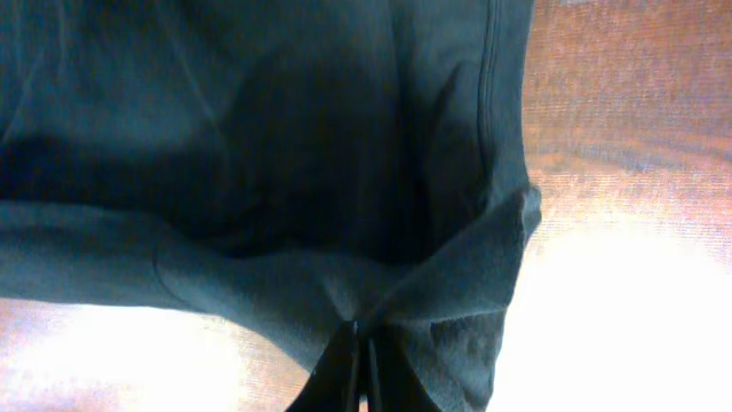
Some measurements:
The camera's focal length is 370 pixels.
- Find the difference in distance from the camera, the spot at pixel (50, 119) versus the spot at pixel (567, 245).
- 2.5 inches
- Estimate the distance from the camera to the spot at pixel (593, 348).
- 9.0 inches
- I want to know how far the spot at pixel (252, 22) is from the camera.
- 9.5 inches
- Determine whether the spot at pixel (553, 280) is located at a distance greater than 5 inches from the camera. True or false?
- True
- Depth estimate for the spot at pixel (538, 215), please.
- 8.7 inches
- How far away does the spot at pixel (474, 353) sit from the point where this was shot?
- 9.1 inches
